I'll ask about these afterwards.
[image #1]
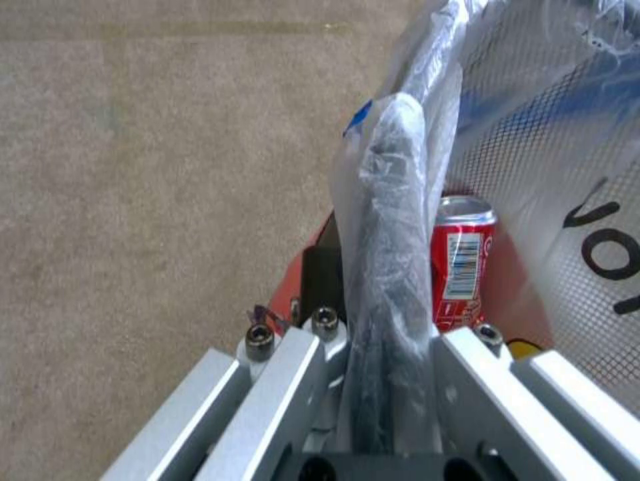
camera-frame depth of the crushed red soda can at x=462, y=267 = 18.2 cm
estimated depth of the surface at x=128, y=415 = 38.1 cm
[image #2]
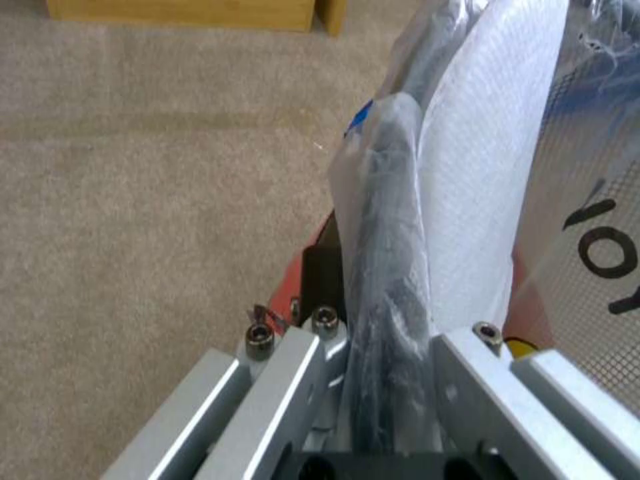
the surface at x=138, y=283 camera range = 45.3 cm
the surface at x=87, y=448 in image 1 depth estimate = 35.8 cm
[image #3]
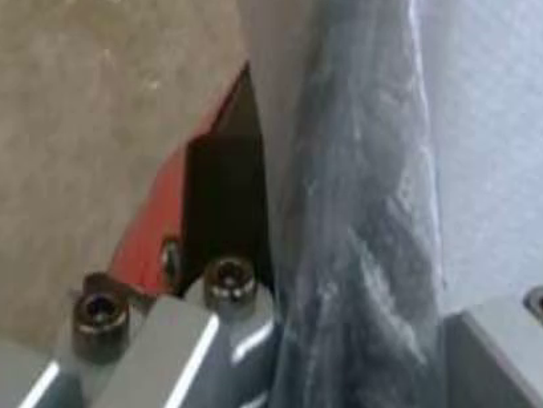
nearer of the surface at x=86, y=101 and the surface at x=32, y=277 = The surface at x=32, y=277
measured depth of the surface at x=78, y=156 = 49.7 cm
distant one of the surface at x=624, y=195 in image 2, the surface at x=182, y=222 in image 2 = The surface at x=182, y=222 in image 2
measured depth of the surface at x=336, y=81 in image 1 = 77.3 cm
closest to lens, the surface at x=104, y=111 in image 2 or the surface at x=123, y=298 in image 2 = The surface at x=123, y=298 in image 2
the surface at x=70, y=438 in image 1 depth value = 35.9 cm
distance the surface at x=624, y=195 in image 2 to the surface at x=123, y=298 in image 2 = 50.9 cm
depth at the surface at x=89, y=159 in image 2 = 52.6 cm
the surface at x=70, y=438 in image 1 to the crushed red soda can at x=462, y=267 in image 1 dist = 42.7 cm
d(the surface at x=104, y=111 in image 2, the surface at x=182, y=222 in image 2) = 23.8 cm
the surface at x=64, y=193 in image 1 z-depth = 48.3 cm
